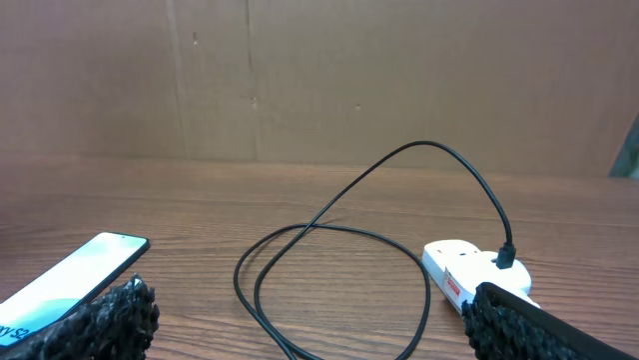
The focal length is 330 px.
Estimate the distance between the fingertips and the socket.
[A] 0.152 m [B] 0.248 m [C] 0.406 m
B
